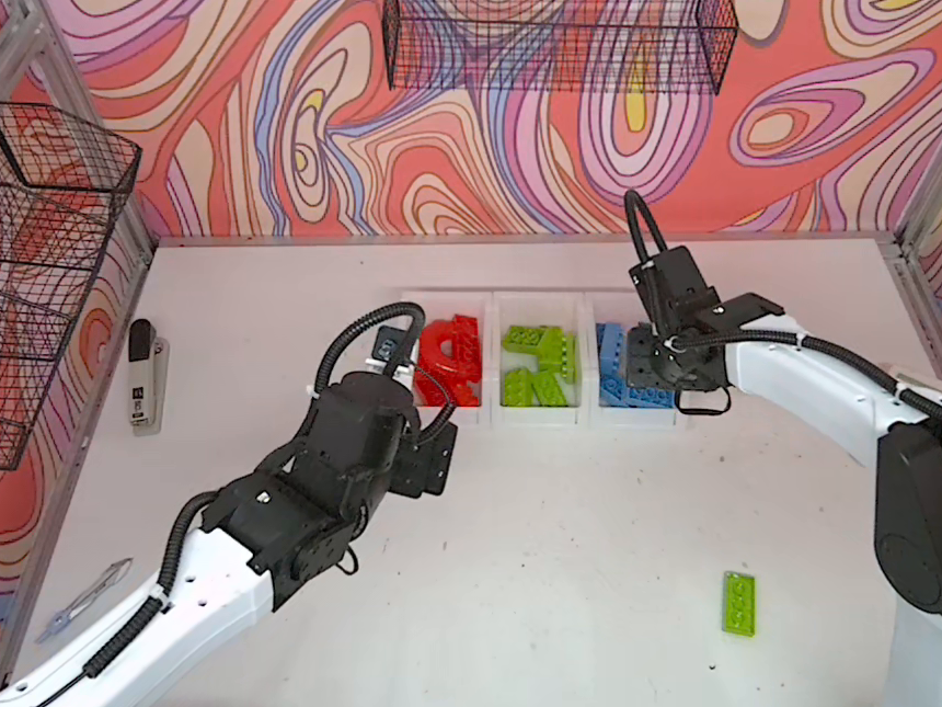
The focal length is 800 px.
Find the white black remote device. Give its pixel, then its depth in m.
(148, 354), 1.040 m
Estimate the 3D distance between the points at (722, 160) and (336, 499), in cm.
84.0
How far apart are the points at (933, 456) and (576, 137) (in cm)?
75.1
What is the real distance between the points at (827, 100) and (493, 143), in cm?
46.9
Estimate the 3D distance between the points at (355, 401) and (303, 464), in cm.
6.4
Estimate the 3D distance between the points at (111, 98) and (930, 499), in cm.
106.1
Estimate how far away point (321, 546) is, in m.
0.549
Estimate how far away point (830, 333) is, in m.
1.133
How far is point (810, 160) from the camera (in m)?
1.184
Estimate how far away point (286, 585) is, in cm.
54.7
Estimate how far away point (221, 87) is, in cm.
108.0
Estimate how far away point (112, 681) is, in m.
0.446
